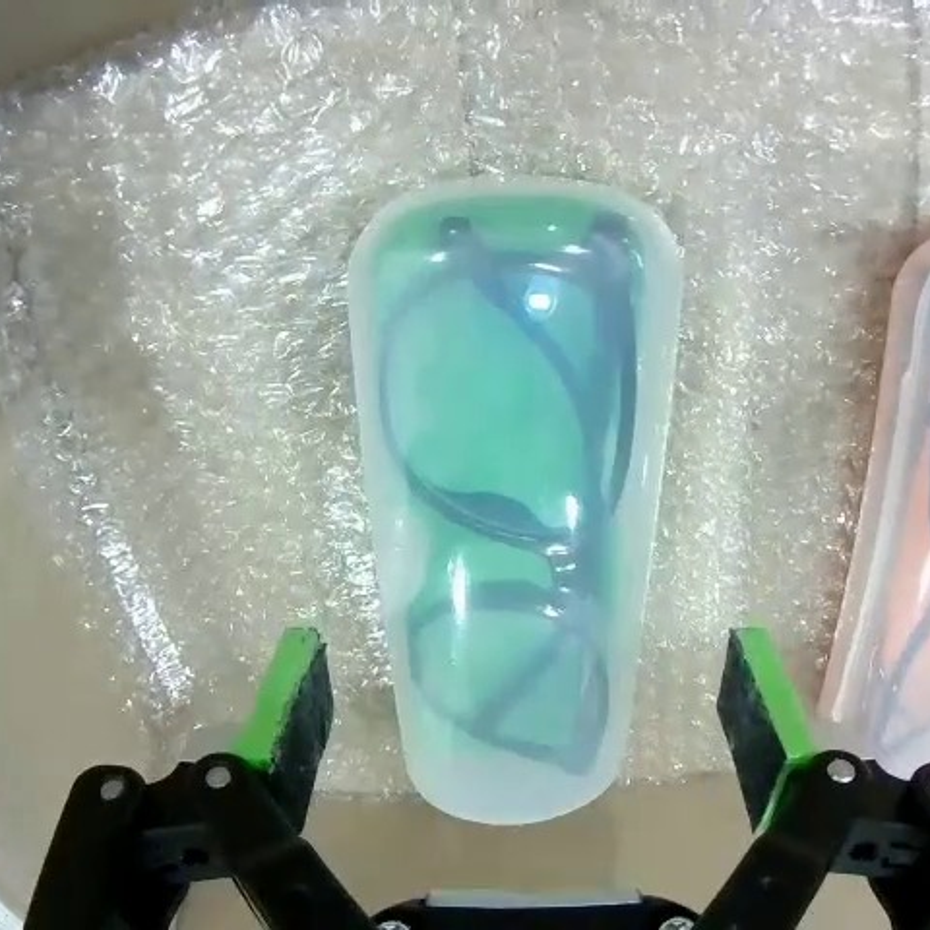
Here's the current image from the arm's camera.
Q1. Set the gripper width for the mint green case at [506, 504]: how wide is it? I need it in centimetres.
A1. 6.8 centimetres.

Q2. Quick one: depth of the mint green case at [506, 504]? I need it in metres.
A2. 0.143 metres.

